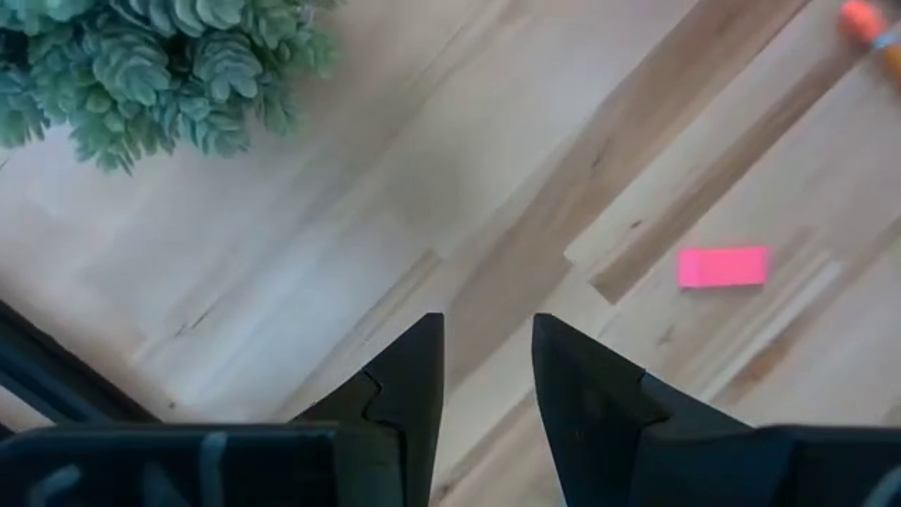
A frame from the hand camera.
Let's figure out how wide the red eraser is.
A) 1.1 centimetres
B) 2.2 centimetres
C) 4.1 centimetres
B) 2.2 centimetres
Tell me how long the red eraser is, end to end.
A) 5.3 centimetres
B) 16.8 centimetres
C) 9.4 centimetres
A) 5.3 centimetres
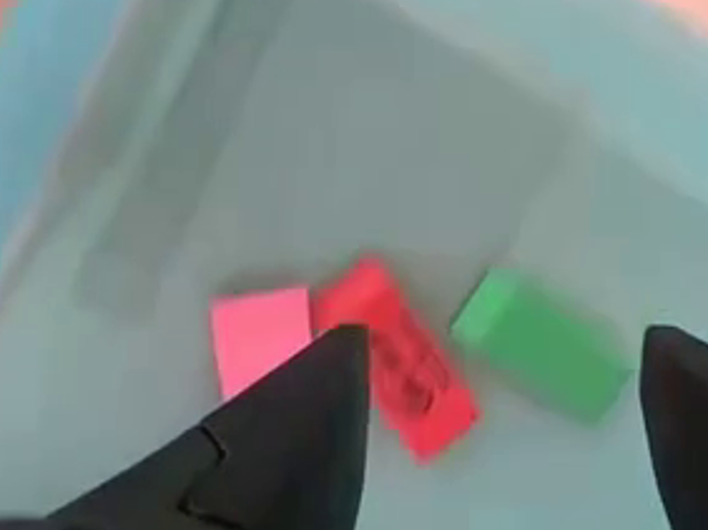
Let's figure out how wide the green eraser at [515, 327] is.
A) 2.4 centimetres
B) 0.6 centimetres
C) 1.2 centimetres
A) 2.4 centimetres
